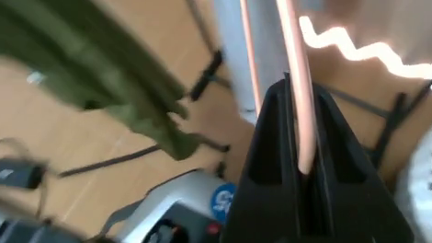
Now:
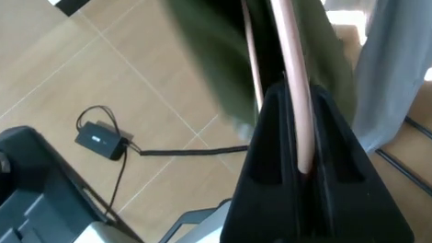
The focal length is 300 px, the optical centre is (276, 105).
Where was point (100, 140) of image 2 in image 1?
[12, 172]
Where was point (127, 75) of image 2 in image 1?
[30, 101]
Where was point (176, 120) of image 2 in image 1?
[94, 132]
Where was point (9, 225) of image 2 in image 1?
out of view
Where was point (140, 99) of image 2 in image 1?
[50, 122]
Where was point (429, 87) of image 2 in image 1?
[322, 51]
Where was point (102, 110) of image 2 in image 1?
[8, 143]
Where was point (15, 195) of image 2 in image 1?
out of view
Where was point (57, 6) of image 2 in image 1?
out of view
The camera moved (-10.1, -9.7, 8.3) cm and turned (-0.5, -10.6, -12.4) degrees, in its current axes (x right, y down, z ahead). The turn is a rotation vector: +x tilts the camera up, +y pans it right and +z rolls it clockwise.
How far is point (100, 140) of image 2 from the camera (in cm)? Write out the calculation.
In image 1: (12, 172)
Lens distortion: too large to triangulate
Depth: about 121.4 cm
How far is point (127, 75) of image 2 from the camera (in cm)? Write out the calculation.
In image 1: (30, 101)
Lens distortion: too large to triangulate
Depth: about 136.0 cm
